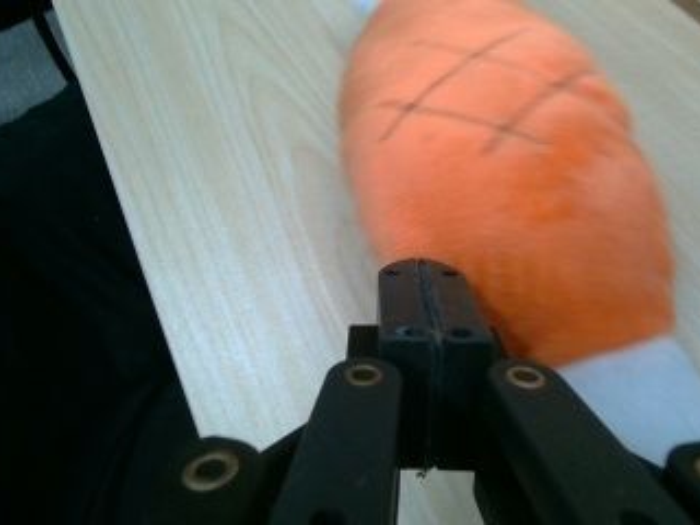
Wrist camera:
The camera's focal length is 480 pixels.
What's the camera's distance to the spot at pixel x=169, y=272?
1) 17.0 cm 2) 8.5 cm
1
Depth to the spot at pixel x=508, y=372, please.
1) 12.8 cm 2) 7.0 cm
2
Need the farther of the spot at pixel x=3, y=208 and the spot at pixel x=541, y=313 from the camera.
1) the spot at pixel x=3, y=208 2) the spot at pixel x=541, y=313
1
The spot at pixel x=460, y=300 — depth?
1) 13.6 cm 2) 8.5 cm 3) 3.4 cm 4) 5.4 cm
2
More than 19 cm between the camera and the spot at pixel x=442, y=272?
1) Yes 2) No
2
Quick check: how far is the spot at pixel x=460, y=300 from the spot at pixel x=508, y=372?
1.8 cm.
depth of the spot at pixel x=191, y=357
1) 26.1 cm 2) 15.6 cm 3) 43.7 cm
2
